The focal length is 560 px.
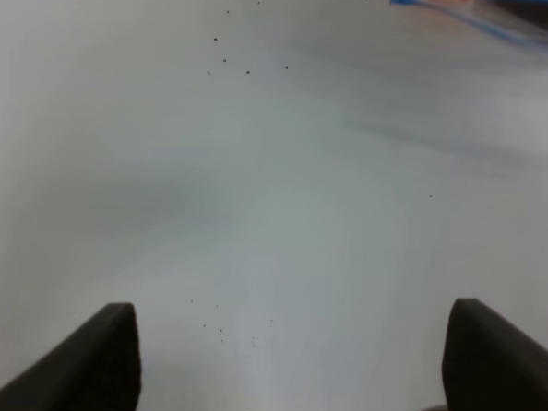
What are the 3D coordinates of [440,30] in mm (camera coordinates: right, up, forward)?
(148, 155, 499)

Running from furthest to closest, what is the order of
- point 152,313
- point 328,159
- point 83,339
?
point 328,159 → point 152,313 → point 83,339

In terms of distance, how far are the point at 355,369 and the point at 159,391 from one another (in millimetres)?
118

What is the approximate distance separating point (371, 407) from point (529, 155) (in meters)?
0.23

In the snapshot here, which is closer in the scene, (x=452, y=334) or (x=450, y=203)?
(x=452, y=334)

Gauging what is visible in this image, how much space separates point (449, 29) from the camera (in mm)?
501

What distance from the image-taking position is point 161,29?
1.598ft

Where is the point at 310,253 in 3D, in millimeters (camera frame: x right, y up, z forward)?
(25, -33, 381)

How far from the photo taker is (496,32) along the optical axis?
1.643ft

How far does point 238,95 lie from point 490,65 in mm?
217

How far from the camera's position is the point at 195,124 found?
434 millimetres

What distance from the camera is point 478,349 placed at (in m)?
0.10

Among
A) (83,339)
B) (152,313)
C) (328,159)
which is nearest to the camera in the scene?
(83,339)

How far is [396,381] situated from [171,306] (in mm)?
146

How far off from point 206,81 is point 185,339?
0.21 metres

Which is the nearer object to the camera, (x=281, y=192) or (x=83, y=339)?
(x=83, y=339)

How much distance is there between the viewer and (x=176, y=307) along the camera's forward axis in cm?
35.7

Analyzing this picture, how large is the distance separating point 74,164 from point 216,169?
10.3 centimetres

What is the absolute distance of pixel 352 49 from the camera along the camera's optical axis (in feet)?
1.58

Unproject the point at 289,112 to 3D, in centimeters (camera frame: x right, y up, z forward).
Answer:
(1.2, 7.4, 44.4)

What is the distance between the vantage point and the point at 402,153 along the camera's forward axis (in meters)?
0.43

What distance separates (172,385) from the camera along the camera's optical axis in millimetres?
333

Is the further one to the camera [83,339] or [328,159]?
[328,159]
